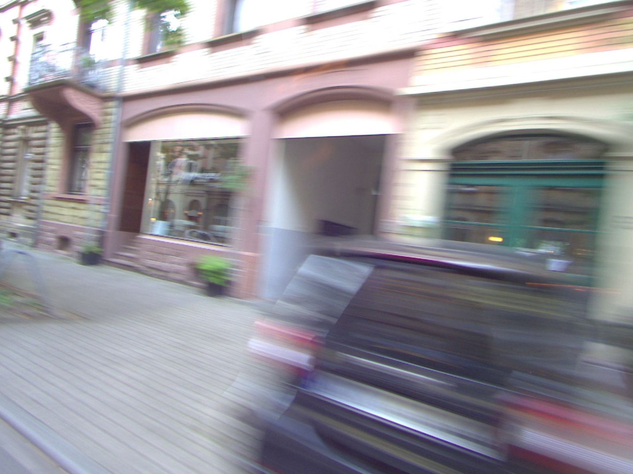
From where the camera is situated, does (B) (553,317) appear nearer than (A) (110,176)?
Yes

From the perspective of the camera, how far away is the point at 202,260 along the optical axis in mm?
7988

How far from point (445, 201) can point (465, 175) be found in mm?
464

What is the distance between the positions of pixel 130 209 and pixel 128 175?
0.88m

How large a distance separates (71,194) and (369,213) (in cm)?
934

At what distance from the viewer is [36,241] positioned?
39.3 ft

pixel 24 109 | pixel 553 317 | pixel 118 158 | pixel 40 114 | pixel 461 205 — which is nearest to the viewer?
pixel 553 317

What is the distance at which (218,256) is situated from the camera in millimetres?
8190

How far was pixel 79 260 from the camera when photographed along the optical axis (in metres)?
10.6

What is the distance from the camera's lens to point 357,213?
39.8 feet

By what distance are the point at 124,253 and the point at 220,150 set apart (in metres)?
5.47

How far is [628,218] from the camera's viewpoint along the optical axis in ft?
16.1

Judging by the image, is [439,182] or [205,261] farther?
[205,261]

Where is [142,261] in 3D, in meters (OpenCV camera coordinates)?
(-4.32, 0.58, 9.46)

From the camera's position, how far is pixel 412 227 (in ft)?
20.3

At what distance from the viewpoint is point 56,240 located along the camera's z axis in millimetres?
11381

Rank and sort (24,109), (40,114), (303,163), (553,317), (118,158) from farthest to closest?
(24,109) → (40,114) → (118,158) → (303,163) → (553,317)

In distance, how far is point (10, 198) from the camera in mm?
13266

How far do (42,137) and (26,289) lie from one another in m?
7.84

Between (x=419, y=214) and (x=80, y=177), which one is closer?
(x=419, y=214)

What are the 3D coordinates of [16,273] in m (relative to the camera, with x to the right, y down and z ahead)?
(-6.53, 0.77, 8.11)

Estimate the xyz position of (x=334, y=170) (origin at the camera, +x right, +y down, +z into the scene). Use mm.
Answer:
(486, -1733, 10626)

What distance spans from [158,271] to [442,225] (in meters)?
6.53
